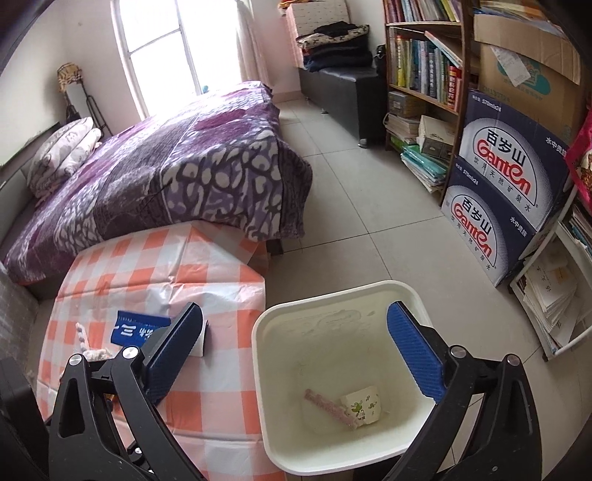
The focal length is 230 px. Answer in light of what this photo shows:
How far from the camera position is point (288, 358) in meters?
0.385

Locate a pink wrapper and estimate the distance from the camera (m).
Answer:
(328, 407), 0.348 m

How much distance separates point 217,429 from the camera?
0.184 m

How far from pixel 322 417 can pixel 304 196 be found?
0.492m

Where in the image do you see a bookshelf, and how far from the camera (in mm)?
[422,74], 602 mm

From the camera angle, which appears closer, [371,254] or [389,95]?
[371,254]

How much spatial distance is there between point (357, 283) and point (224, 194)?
15.70 inches

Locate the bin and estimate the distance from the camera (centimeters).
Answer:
(259, 355), 25.0 centimeters

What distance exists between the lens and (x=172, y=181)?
446mm

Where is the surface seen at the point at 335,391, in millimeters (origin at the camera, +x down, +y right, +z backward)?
(296, 77, -376)

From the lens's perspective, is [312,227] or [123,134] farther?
[123,134]

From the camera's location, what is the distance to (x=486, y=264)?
50.7 cm

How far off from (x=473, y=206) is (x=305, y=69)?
5.614ft

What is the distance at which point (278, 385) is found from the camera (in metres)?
0.281

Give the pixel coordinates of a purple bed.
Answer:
[167,174]

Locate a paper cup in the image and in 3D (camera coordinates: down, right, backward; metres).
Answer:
[363,403], at (0.308, 0.127, -0.340)

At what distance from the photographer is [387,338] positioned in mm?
366

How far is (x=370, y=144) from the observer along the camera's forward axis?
110.1cm

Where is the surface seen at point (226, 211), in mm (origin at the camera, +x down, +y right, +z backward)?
(-65, -150, -472)

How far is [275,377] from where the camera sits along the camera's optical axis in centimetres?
27.9

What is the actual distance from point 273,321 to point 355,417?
0.884 feet

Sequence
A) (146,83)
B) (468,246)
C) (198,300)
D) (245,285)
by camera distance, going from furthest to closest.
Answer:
(146,83) > (468,246) > (245,285) > (198,300)
